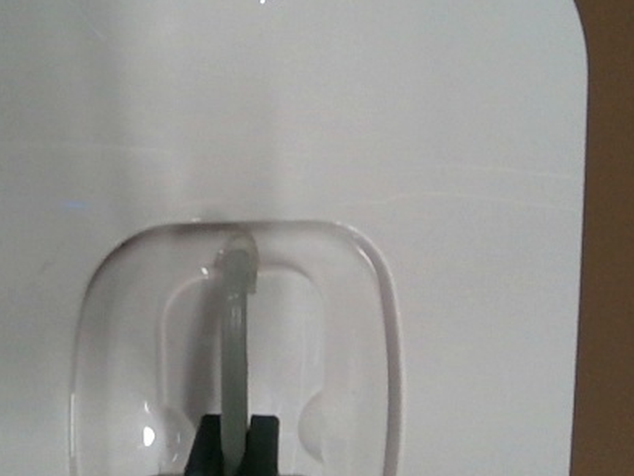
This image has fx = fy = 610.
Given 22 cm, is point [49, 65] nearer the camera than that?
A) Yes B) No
A) Yes
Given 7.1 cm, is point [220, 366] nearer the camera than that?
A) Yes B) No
B) No
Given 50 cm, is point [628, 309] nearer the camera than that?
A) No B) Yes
B) Yes
